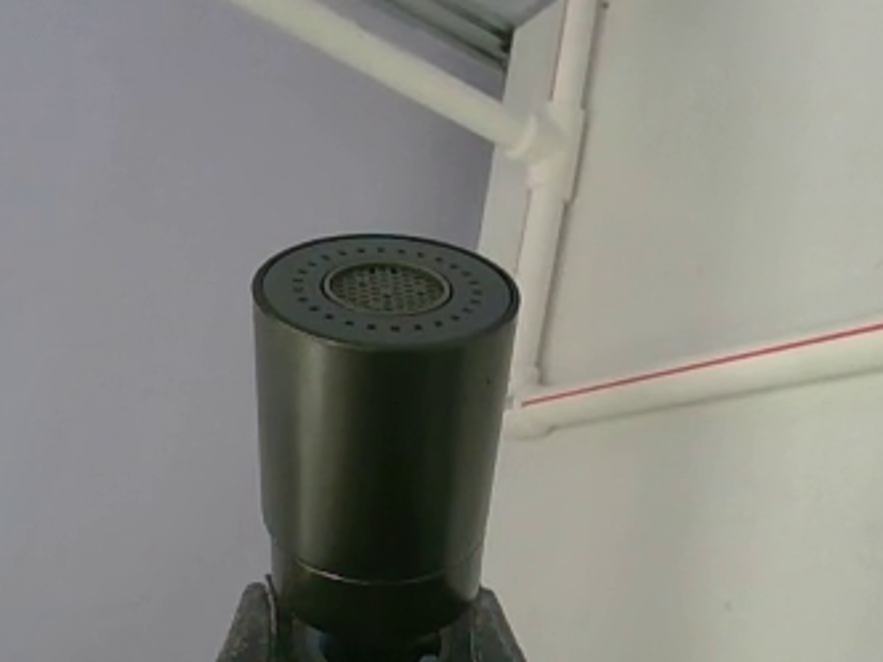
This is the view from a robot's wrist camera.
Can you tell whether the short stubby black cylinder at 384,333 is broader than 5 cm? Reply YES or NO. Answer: NO
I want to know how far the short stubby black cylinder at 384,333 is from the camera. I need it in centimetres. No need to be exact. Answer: 10
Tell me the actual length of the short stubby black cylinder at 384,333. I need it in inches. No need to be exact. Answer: 2
